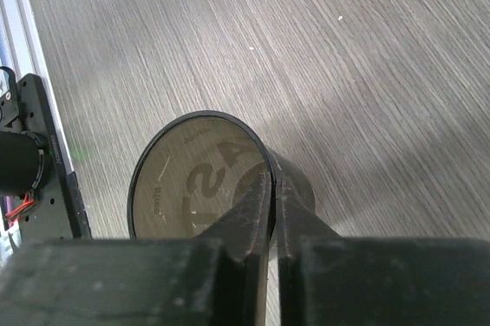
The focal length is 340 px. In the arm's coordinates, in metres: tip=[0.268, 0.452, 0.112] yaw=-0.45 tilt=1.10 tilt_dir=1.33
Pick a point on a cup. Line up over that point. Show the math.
Cup: pixel (195, 177)
Where the gripper would land: (325, 196)
Error right in the image ≈ -0.064 m
Error up in the image ≈ 0.009 m
Image right, in the arm's axes = (cos(yaw), sin(yaw)) = (cos(-0.45), sin(-0.45)) = (0.900, -0.435)
Image up, in the arm's axes = (-sin(yaw), cos(yaw)) = (0.435, 0.900)
Move = error right · image right + error up · image up = -0.064 · (0.900, -0.435) + 0.009 · (0.435, 0.900) = (-0.054, 0.036) m
New position = tip + move = (0.268, 0.452) + (-0.054, 0.036) = (0.214, 0.488) m
Distance to move = √((-0.054)² + 0.036²) = 0.065 m
Lined up to begin with (within 0.02 m)? 0.065 ≥ 0.02, so no
